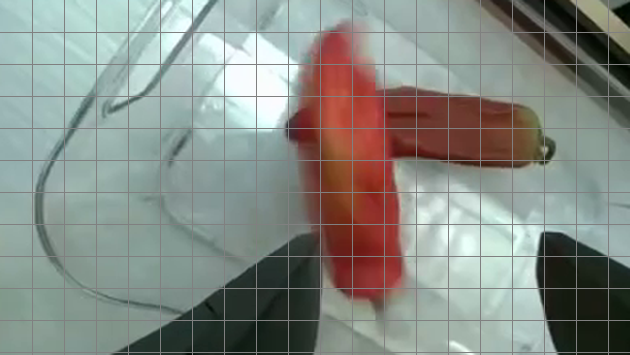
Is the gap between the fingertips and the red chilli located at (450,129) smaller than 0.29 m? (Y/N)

Y

